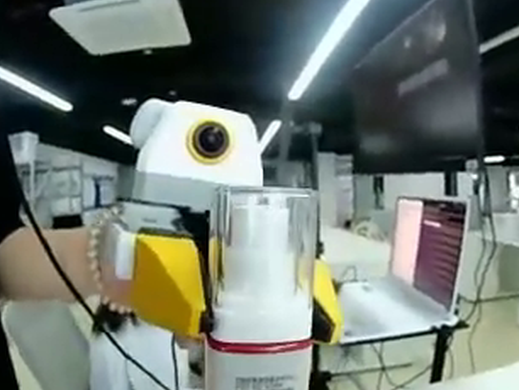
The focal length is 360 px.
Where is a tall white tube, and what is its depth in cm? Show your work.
Location: (263, 228)
Edges: (205, 358), (310, 363)
Span in the image = √((310 - 205)² + (363 - 358)²) = 105 px
Physical span ≈ 2.8 cm
Distance = focal length × physical span / span in the image = 360 × 2.8 / 105 = 9.6 cm
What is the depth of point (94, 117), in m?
4.881
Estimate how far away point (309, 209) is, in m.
0.090
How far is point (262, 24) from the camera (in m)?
2.868
